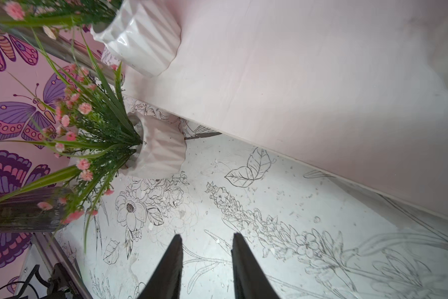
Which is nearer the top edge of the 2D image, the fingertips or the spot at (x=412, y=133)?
the spot at (x=412, y=133)
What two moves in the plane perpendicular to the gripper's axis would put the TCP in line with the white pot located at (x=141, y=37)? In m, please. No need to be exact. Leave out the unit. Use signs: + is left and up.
0.08, 0.11
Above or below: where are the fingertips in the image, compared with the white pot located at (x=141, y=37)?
below
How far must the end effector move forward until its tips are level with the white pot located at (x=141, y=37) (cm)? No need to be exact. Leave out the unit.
18
